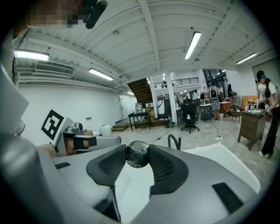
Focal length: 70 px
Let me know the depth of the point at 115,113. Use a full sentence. In this image, the depth of the point at 115,113 is roughly 14.3 feet.
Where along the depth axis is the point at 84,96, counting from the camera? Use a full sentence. Measured from the camera, the point at 84,96 is 8.2 feet away.
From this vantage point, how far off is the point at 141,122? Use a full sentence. The distance between the lens and the point at 141,122 is 10.7 feet.
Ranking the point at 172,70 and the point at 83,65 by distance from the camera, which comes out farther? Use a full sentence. Of the point at 172,70 and the point at 83,65, the one farther from the camera is the point at 172,70.
